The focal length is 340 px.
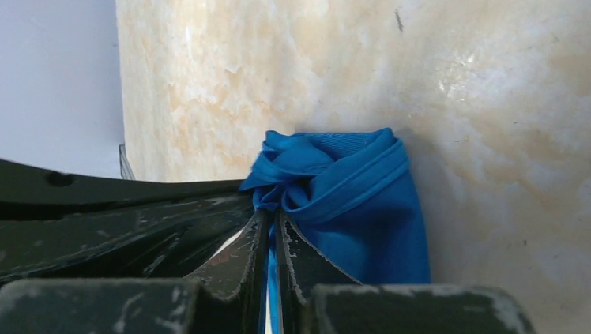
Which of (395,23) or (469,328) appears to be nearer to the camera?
(469,328)

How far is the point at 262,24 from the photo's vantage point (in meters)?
0.185

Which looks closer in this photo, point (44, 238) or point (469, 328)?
point (469, 328)

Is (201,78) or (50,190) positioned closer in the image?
(50,190)

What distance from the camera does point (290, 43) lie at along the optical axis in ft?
0.546

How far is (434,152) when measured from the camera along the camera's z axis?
4.37 inches

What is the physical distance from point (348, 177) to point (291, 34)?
0.084 metres

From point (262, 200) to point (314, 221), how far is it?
1.04 inches

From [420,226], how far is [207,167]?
0.211 metres

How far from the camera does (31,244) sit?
10.3cm

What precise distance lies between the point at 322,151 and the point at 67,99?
2.187ft

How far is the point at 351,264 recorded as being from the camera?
0.432 ft

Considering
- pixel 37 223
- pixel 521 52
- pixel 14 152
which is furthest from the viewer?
pixel 14 152

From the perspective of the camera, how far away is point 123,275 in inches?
5.05

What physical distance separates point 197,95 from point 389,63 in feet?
0.664

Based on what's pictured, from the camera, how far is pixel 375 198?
11.6 cm

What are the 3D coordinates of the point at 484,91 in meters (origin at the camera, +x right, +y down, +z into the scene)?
(0.052, -0.021, 0.095)

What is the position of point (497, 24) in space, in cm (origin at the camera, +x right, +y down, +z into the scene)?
(5.3, -3.7, 9.1)

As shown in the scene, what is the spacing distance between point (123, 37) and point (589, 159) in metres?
0.600

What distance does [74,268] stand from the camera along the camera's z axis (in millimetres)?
109

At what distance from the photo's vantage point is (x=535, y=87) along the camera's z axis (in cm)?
8.6

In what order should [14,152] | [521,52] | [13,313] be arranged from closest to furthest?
1. [13,313]
2. [521,52]
3. [14,152]

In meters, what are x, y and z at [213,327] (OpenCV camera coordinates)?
(-0.010, 0.020, 0.041)
